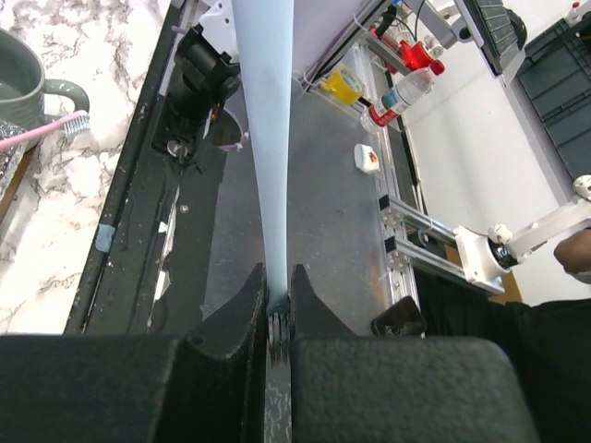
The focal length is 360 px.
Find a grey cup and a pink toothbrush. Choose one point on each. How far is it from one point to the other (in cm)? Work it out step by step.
Grey cup: at (25, 85), depth ≈ 37.1 cm
Pink toothbrush: at (75, 124), depth ≈ 28.4 cm
Offset in the image plane ≈ 12.5 cm
Depth offset = 37.1 - 28.4 = 8.7 cm
Straight-line distance = √(offset in the image plane² + depth offset²) = √(12.5² + 8.7²) = 15.2 cm
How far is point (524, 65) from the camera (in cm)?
224.6
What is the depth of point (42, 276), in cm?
36.6
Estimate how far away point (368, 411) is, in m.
0.03
